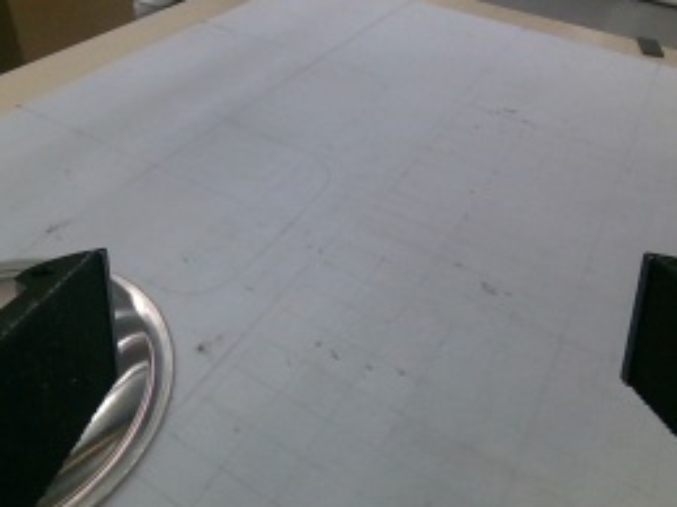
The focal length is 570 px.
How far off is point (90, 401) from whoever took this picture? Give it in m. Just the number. 0.086
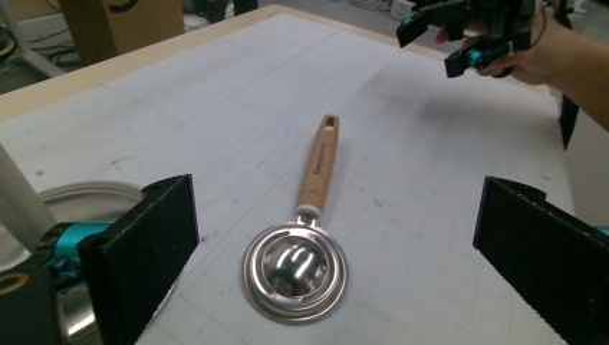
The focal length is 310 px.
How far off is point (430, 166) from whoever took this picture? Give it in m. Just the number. 0.321
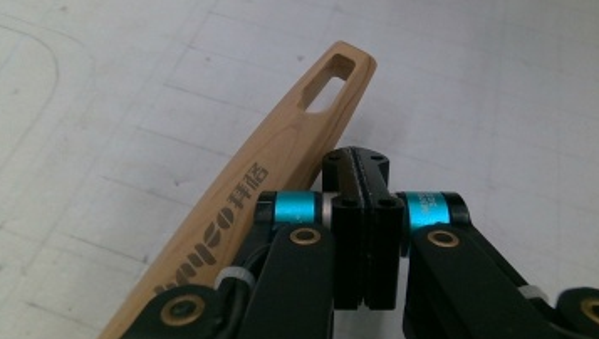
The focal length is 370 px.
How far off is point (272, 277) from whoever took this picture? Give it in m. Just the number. 0.059
